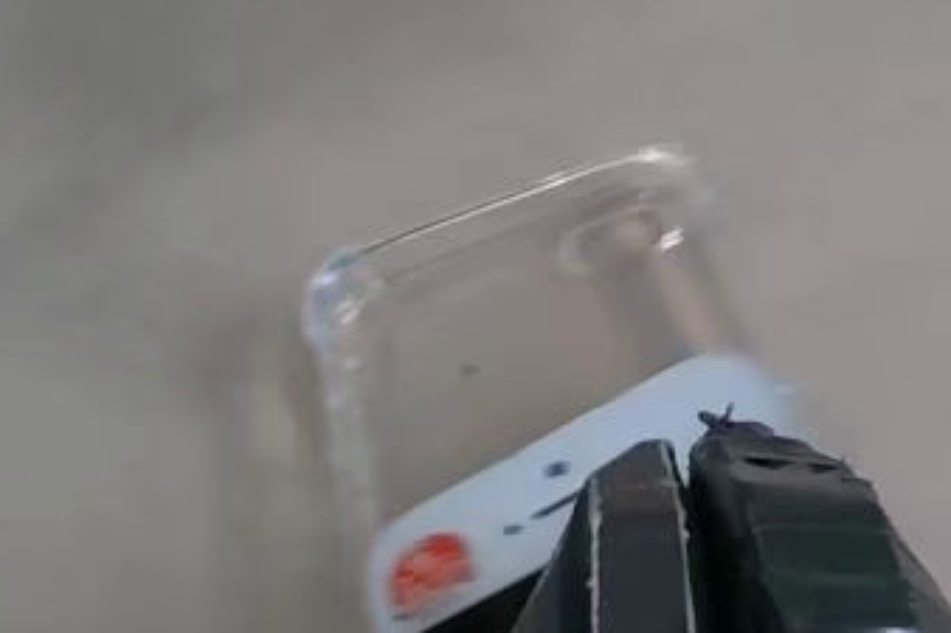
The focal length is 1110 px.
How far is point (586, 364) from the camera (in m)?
0.162
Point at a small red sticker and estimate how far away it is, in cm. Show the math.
Pixel: (440, 564)
Endpoints: (393, 591), (468, 547)
Size in the image = √((468 − 393)² + (591 − 547)²) = 87 px
Actual size ≈ 1.1 cm
Distance from the camera = focal length × actual size / size in the image = 1110 × 1.1 / 87 = 14.0 cm
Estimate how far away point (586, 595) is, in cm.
7.0
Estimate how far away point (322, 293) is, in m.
0.171
